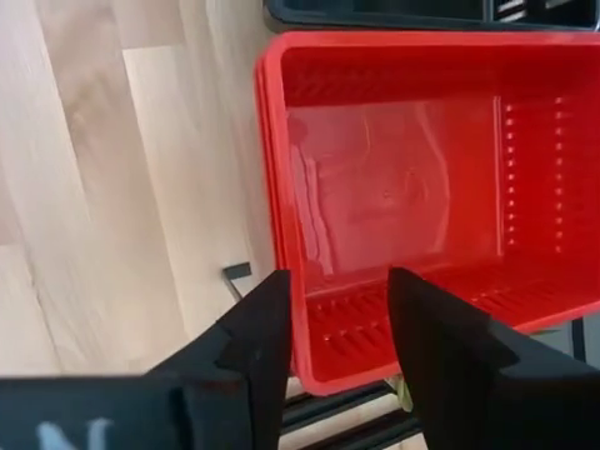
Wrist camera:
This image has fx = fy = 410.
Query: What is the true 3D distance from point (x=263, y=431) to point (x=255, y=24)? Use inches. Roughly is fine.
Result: approx. 13 in
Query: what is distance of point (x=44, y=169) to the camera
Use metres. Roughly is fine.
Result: approx. 0.29 m
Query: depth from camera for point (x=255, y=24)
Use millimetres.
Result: approx. 327 mm
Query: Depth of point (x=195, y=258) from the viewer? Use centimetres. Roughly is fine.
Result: approx. 33 cm
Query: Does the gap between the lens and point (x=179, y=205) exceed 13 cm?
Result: yes
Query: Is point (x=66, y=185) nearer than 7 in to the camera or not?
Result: no
